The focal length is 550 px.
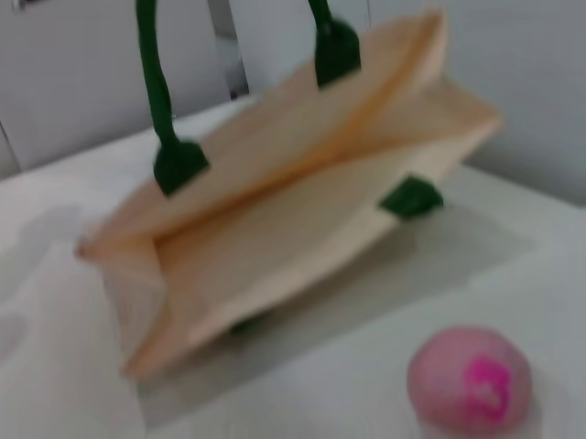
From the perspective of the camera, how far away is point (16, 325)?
1.588 ft

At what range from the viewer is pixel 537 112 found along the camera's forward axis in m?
0.52

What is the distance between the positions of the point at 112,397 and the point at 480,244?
12.03 inches

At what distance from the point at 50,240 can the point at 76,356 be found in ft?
0.74

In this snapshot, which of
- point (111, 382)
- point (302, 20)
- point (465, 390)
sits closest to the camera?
point (465, 390)

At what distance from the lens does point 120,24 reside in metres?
0.88

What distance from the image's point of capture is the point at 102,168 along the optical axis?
0.79m

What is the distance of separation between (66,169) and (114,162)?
0.07 m

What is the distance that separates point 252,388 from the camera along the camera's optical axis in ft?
1.21

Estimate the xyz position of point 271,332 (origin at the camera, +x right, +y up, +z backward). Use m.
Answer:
(-0.021, -0.083, -0.413)

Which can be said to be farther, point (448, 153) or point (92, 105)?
point (92, 105)

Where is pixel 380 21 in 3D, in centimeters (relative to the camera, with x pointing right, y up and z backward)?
(9.5, 23.4, -65.5)

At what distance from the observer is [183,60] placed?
0.99 m

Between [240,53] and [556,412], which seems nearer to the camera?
[556,412]

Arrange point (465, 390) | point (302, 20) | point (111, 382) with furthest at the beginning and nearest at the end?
1. point (302, 20)
2. point (111, 382)
3. point (465, 390)

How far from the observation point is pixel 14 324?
48.6 cm

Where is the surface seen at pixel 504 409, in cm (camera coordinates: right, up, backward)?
(10.4, -9.6, -28.3)

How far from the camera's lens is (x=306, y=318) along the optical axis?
1.372 feet

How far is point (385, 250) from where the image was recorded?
1.570 feet

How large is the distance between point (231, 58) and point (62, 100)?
0.33m

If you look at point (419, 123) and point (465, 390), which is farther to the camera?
point (419, 123)

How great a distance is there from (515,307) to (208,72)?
2.578 feet

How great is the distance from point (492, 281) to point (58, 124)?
0.71m
